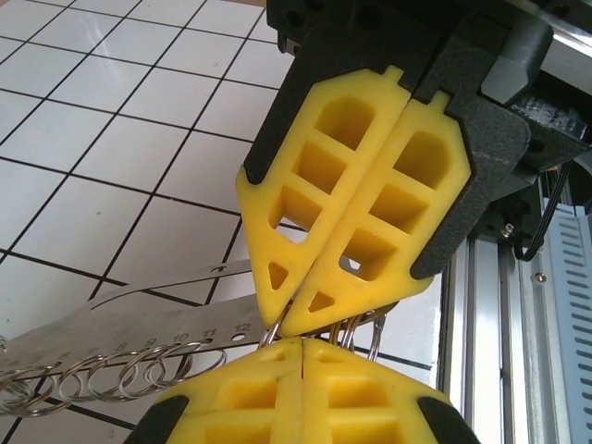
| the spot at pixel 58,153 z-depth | 40.9 centimetres |
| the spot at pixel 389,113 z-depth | 7.8 centimetres |
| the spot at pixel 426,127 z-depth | 7.8 centimetres |
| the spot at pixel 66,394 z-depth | 27.6 centimetres |
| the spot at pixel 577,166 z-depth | 41.5 centimetres |
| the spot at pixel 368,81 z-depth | 7.9 centimetres |
